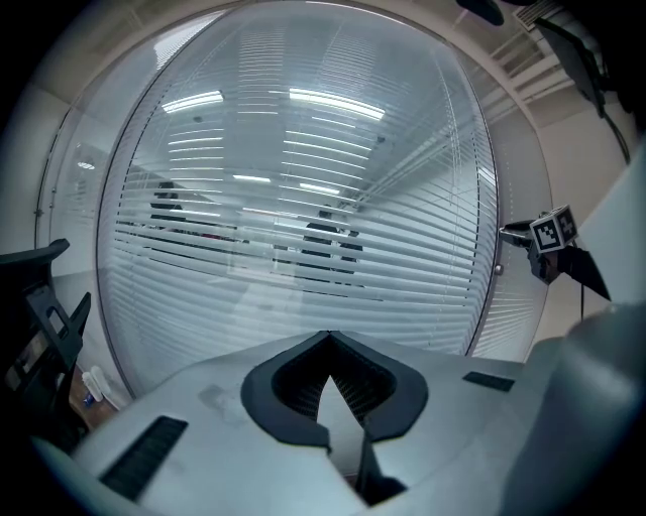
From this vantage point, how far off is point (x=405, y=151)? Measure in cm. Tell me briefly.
Close to 25.5 centimetres.
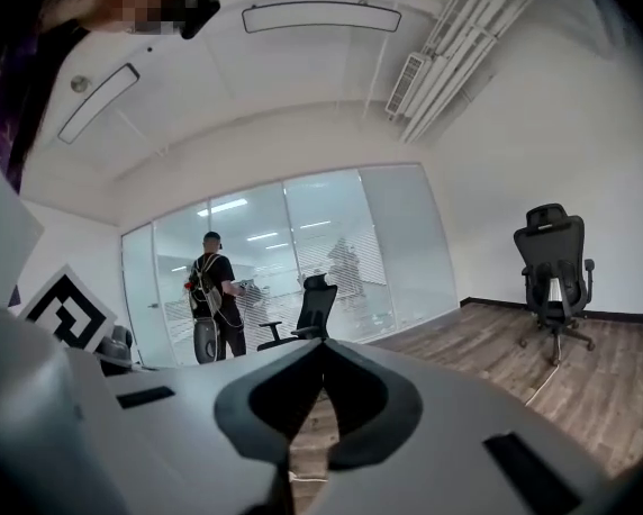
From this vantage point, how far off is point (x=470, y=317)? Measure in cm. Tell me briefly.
Close to 159.7 centimetres.
